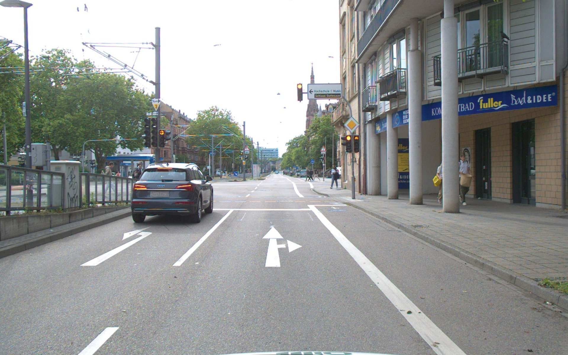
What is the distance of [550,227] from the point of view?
1102cm

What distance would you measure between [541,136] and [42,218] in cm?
1538

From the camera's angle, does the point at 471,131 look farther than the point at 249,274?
Yes

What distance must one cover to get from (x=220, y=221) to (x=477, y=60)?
10802mm

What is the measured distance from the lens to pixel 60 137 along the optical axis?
79882 mm

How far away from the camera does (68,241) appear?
9991mm

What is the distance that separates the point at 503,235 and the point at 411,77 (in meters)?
9.99

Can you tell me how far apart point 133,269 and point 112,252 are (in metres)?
1.59

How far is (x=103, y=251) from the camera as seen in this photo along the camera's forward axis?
350 inches

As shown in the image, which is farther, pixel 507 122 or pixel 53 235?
pixel 507 122

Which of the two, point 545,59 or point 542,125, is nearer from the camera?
point 545,59

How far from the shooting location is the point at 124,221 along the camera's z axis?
538 inches

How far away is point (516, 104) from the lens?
15930mm

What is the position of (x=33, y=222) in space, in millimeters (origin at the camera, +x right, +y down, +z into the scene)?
(-5345, 950, 10017)

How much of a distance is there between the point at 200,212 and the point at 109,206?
131 inches

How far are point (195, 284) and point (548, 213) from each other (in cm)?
1143

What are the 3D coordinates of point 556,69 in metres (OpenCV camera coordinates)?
(8.40, -3.15, 14.96)

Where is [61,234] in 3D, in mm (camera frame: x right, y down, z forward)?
(-4882, 1233, 10284)

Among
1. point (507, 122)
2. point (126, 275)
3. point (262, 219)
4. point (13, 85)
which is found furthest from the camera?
point (13, 85)

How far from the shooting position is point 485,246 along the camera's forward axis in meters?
8.70

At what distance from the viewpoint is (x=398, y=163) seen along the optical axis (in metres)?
22.5

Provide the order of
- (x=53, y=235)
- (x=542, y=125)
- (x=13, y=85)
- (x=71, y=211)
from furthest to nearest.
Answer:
(x=13, y=85) → (x=542, y=125) → (x=71, y=211) → (x=53, y=235)

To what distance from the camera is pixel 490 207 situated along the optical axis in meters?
16.3
